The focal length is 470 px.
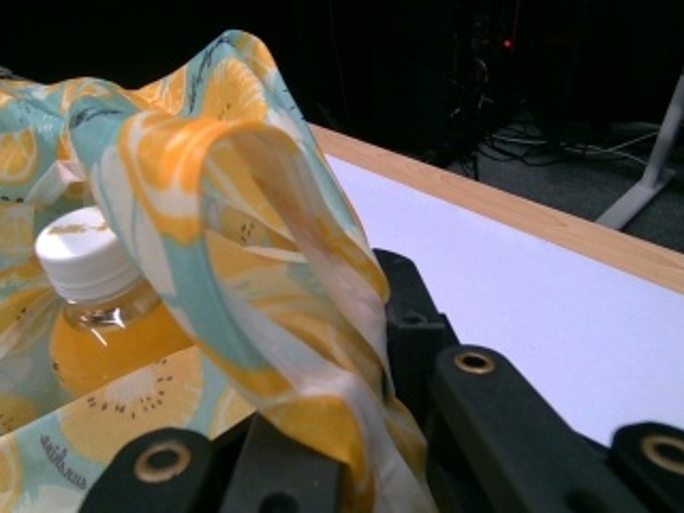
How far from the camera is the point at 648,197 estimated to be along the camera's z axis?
1.461 meters

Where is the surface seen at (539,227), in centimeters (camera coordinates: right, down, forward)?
(17.5, -2.6, 41.8)

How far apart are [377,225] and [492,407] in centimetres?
35.4

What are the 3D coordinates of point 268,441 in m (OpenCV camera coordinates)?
(-0.010, 0.024, 0.060)

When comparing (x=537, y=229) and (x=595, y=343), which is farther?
(x=537, y=229)

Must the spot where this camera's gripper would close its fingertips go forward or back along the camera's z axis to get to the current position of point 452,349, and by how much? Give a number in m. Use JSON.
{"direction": "back", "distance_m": 0.037}

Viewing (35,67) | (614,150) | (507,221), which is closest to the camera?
(507,221)

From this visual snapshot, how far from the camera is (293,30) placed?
4.811ft

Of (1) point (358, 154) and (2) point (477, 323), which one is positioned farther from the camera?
(1) point (358, 154)

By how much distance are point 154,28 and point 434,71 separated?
2.856 feet

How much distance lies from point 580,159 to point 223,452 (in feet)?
6.301

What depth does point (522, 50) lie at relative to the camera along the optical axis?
5.964 ft

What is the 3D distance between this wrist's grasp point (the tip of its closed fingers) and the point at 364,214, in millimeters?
318

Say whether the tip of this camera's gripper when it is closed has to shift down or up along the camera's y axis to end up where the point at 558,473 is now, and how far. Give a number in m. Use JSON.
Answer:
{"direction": "down", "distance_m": 0.017}

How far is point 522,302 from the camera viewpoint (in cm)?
33.0

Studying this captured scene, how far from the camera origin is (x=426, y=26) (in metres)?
1.471

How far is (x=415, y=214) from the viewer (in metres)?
0.422

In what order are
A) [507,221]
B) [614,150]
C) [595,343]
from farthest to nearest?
[614,150]
[507,221]
[595,343]

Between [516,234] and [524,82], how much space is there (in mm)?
1740

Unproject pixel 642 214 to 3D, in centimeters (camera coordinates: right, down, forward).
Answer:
(92.0, -12.8, 144.8)

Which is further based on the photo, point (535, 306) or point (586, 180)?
point (586, 180)

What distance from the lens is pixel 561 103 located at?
61.94 inches

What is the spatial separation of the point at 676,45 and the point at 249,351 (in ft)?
6.584

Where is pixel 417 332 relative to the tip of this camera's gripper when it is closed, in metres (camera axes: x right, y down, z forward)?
(0.008, 0.007, -0.032)

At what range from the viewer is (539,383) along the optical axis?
0.916ft

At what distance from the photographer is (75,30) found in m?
1.106

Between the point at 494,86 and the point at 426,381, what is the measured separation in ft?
6.542
